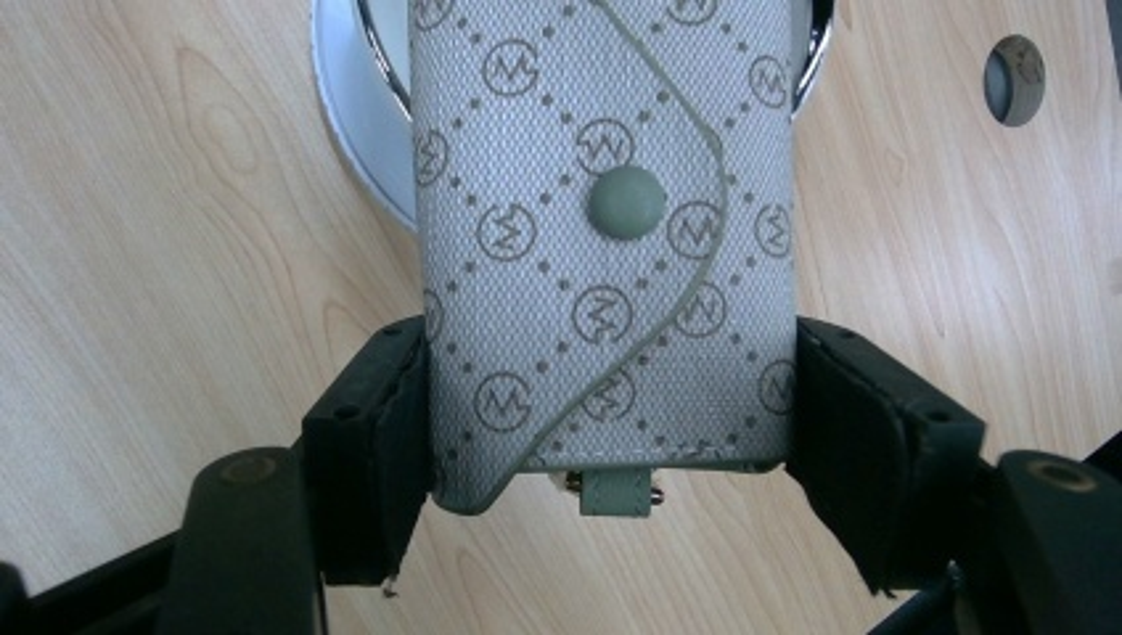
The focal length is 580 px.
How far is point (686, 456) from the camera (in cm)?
8.4
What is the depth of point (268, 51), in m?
0.203
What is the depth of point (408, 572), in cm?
23.7
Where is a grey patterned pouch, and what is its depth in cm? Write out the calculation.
Position in the image: (602, 226)
Edge pixels: (424, 256), (789, 256)
Apparent size = 789 - 424 = 365 px
Actual size ≈ 5.3 cm
Distance from the camera = focal length · actual size / apparent size = 580 · 5.3 / 365 = 8.4 cm
